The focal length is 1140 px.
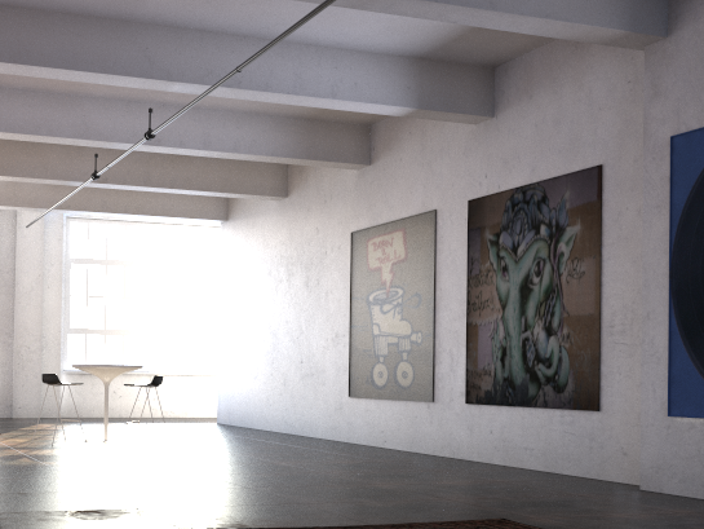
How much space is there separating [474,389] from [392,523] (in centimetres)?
527

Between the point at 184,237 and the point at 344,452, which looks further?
the point at 184,237

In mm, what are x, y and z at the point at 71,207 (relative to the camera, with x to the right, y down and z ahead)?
(-4554, -920, 18504)

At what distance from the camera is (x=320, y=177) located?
623 inches

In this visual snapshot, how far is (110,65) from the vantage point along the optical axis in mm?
10141

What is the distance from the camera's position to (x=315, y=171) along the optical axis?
1602 cm

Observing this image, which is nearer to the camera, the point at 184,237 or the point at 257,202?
the point at 257,202

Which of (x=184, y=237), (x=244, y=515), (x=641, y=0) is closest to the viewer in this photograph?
(x=244, y=515)

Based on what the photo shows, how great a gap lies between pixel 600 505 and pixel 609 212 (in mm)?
3014

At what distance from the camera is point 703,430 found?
328 inches

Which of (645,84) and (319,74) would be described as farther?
(319,74)

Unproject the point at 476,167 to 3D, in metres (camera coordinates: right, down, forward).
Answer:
(1.27, -0.99, 11.99)

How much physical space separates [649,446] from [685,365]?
753mm

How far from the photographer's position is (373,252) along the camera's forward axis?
14.1m

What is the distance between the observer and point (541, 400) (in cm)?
1061

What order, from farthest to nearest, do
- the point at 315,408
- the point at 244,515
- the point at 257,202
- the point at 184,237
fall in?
the point at 184,237 → the point at 257,202 → the point at 315,408 → the point at 244,515

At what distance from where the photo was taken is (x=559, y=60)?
10.7 meters

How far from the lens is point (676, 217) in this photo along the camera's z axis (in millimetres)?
8750

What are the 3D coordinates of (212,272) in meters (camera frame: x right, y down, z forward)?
(-2.76, 0.16, 22.55)

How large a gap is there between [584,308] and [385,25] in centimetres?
306

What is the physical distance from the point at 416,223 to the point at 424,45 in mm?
2644

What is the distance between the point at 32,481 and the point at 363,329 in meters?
6.29

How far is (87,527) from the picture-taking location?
20.1ft
